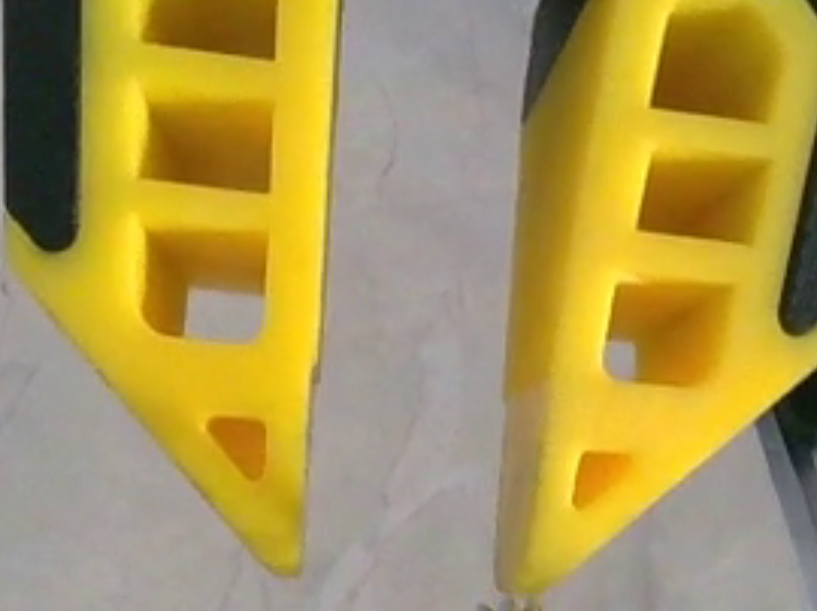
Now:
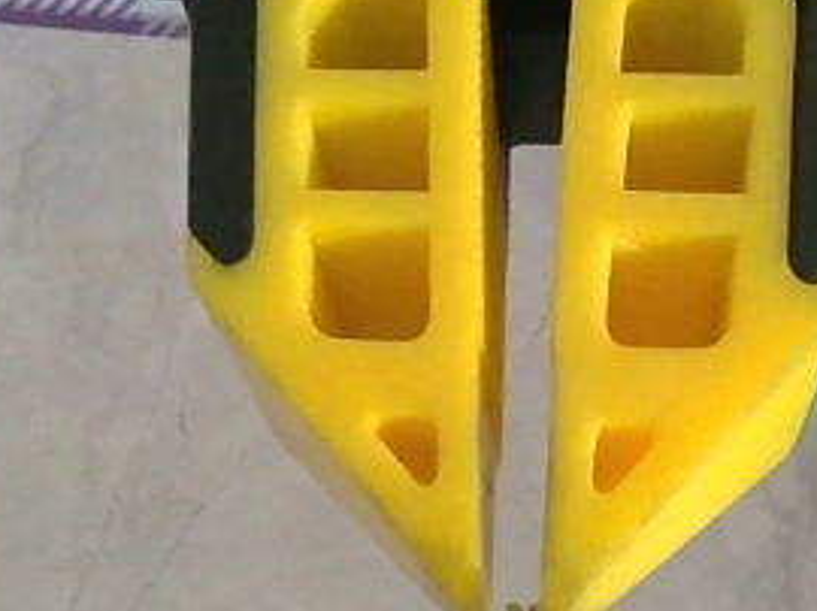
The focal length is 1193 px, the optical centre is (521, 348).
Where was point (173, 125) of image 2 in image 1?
out of view
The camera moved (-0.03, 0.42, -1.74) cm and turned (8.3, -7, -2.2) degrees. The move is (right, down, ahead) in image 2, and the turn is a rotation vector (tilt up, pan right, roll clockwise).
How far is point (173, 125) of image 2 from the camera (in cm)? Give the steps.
In image 1: out of view, so can't triangulate
Estimated depth ≈ 58.2 cm
